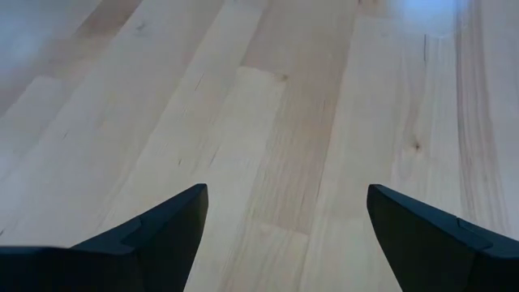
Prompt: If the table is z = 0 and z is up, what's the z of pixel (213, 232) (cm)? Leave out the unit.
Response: 0.0

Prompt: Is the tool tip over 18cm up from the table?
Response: no

